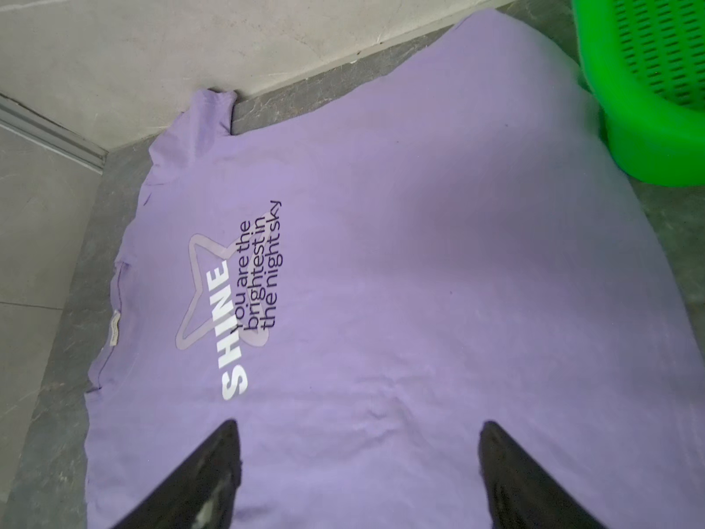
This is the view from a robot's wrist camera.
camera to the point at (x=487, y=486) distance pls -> 0.091 metres.
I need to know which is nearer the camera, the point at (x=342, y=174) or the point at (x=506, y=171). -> Pretty sure it's the point at (x=506, y=171).
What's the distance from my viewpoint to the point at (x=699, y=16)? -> Maybe 0.194 metres.
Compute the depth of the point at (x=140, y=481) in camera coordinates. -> It's roughly 0.330 metres from the lens.
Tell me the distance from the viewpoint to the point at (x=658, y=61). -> I'd say 0.199 metres.
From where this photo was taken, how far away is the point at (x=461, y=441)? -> Around 0.204 metres.
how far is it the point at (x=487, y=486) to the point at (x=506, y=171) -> That's roughly 0.212 metres.
